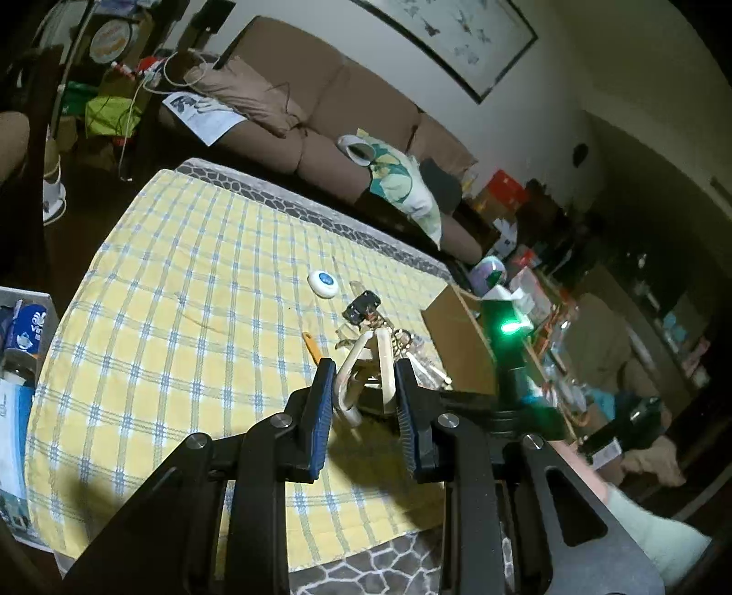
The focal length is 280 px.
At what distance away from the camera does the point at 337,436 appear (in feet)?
0.839

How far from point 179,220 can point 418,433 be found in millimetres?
391

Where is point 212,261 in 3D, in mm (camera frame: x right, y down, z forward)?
(-187, -42, 315)

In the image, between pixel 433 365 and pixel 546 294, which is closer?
pixel 433 365

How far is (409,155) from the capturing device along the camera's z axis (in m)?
1.585

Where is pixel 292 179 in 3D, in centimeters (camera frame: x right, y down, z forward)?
(-27.4, -44.6, 100.4)

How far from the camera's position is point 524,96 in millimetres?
1676

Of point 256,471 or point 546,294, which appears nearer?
point 256,471

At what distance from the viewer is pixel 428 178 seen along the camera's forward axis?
1601mm

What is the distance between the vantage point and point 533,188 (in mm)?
2327

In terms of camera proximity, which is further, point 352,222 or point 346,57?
point 346,57

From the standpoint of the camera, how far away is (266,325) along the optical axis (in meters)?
0.303

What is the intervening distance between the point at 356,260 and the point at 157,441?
45.8 centimetres

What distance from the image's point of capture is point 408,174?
117.6 cm

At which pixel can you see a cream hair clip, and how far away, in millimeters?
(366,367), 124 millimeters

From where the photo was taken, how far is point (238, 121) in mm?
793

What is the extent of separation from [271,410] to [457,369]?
314 mm

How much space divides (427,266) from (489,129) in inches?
73.38
